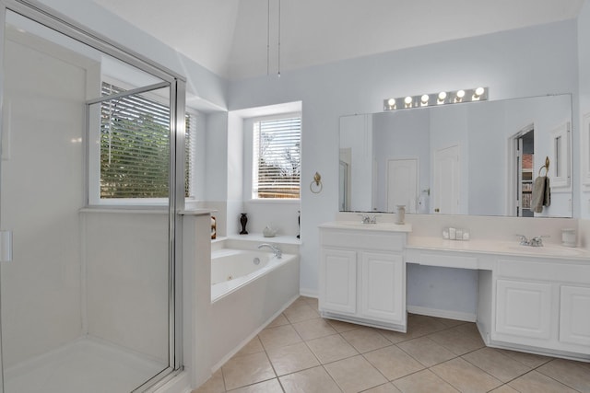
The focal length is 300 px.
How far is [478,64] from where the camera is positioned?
8.89 ft

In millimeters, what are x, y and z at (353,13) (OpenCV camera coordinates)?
(578, -1810, 2912)

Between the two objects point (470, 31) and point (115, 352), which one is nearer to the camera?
point (115, 352)

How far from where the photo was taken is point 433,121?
284cm

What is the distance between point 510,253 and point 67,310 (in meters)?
3.14

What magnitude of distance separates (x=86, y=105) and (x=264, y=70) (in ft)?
6.71

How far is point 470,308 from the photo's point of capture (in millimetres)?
2783

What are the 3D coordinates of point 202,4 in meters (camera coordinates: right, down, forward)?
(-0.89, -1.85, 2.83)

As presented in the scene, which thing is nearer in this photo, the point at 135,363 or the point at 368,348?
the point at 135,363

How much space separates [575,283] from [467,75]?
1.90 metres

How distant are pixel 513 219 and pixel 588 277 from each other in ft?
2.31

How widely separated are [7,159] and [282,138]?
9.32ft

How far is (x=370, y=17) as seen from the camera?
2885mm

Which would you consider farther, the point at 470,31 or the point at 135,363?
the point at 470,31

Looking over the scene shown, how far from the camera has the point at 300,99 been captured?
3.44 metres

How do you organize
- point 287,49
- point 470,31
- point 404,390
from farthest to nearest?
point 287,49
point 470,31
point 404,390

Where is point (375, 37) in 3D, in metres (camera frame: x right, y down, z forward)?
(0.81, -1.61, 2.97)

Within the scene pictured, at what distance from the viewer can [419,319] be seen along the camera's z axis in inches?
111

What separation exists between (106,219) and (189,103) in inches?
78.7

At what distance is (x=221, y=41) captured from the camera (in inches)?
131

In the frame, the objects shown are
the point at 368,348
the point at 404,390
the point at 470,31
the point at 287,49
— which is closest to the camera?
the point at 404,390

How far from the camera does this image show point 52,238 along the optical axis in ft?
6.48

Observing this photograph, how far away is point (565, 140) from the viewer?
2436 mm
